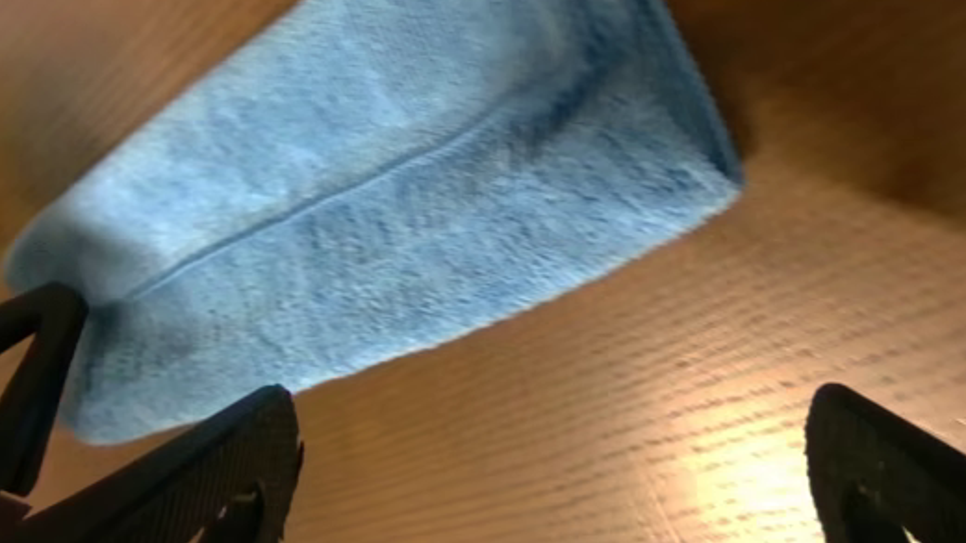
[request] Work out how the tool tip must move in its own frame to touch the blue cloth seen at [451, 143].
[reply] 0.026m to the left, 0.020m up and 0.086m forward
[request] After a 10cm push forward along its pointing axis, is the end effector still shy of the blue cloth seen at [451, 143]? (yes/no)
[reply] no
